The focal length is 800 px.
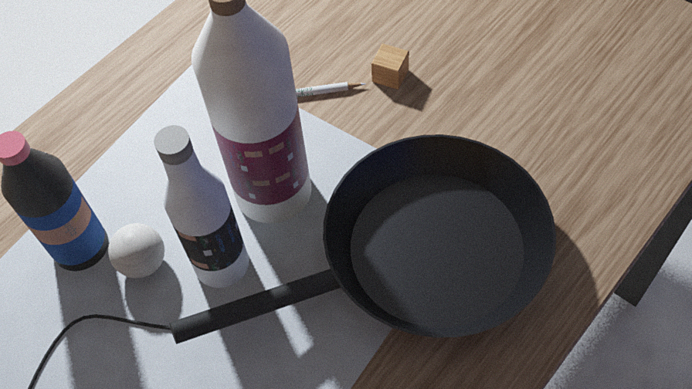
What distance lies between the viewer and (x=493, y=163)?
2.900 ft

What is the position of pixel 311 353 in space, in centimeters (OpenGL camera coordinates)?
(-3.5, -16.1, -81.4)

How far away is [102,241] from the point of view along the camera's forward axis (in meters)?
0.875

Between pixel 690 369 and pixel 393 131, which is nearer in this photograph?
pixel 393 131

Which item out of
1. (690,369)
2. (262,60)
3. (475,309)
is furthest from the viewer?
(690,369)

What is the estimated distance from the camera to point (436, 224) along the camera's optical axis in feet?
2.887

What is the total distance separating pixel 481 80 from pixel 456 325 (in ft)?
1.071

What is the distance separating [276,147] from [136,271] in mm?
202

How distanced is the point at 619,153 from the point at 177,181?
51.2 centimetres

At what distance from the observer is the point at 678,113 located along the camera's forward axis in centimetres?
94.6

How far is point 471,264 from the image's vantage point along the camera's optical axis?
853 mm

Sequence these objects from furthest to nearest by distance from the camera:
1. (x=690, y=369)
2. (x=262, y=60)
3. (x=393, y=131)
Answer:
(x=690, y=369), (x=393, y=131), (x=262, y=60)

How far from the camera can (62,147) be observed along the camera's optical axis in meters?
0.967

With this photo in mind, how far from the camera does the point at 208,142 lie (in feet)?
3.148

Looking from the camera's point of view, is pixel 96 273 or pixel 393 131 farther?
pixel 393 131

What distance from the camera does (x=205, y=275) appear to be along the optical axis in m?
0.838

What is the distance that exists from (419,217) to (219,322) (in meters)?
0.253

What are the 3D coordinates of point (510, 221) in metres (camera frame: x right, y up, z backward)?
(0.179, -0.029, -0.878)

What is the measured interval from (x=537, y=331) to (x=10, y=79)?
1681 mm

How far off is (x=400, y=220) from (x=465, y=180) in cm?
9.0

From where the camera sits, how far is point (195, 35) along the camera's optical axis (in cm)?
105.2

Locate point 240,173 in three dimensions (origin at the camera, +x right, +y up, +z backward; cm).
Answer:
(-10.7, 2.2, -81.7)
